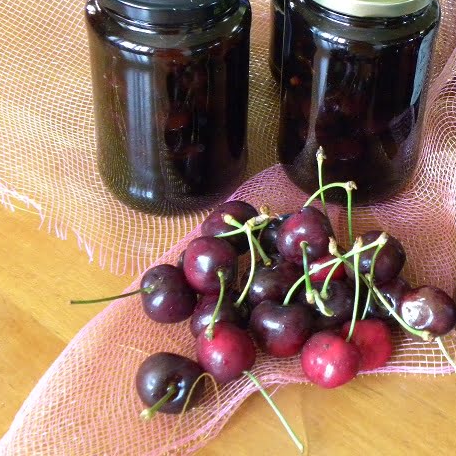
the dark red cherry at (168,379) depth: 55.0 centimeters.
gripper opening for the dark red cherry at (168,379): 2.6 centimeters.
